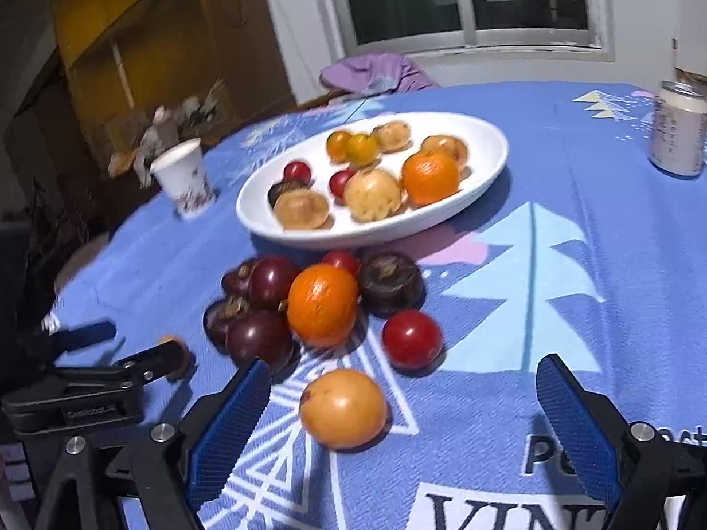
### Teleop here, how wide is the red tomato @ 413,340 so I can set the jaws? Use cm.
Around 2.8 centimeters, I'd say.

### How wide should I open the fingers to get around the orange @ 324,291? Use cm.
Close to 3.7 centimeters.

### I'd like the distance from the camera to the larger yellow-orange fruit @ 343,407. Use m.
0.137 meters from the camera.

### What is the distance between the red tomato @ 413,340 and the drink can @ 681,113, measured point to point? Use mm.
319 millimeters or so.

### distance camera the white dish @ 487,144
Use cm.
Estimated at 32.1 centimeters.

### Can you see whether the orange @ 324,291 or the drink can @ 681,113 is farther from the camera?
The drink can sits farther back.

